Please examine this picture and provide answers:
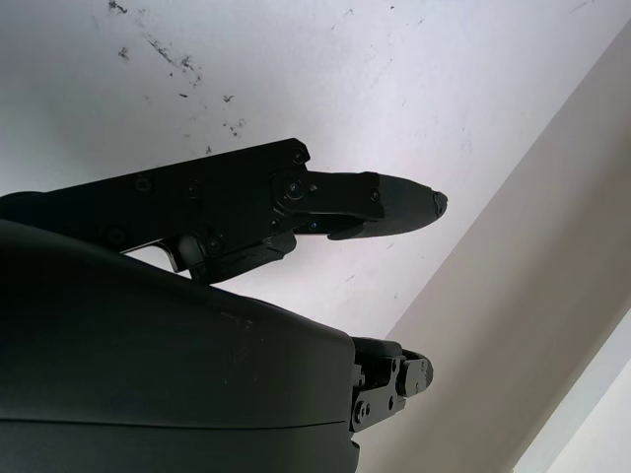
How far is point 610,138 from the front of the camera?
2.067 feet

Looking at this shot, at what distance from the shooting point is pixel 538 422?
558mm

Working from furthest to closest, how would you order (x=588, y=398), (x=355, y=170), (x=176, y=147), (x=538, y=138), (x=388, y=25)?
(x=538, y=138), (x=588, y=398), (x=355, y=170), (x=388, y=25), (x=176, y=147)

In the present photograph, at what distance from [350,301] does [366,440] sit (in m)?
0.283

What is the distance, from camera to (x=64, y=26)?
15.0cm

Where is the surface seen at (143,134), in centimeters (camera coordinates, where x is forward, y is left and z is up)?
(19.2, 9.0, 5.1)

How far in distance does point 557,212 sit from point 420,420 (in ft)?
1.271

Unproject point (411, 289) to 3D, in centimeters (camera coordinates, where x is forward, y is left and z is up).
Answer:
(54.7, -12.4, -7.3)

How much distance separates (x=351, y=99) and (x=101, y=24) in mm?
168

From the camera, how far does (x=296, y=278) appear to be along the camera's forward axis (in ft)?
1.122

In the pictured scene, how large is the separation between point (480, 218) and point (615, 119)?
0.299 meters

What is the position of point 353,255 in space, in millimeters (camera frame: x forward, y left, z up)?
(390, -30, -18)

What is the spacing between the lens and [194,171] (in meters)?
0.081

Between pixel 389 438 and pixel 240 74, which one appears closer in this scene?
pixel 240 74

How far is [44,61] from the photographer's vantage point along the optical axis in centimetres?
15.1

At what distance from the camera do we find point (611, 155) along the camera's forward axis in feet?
2.059

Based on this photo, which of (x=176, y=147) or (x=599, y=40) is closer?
(x=176, y=147)

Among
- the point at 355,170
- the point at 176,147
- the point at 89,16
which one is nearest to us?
the point at 89,16

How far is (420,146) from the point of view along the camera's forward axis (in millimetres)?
379

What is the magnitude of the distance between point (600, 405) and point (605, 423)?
56 millimetres

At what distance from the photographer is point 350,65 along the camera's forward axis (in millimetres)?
265

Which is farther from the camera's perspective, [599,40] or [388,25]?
[599,40]

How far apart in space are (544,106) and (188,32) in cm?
58.1
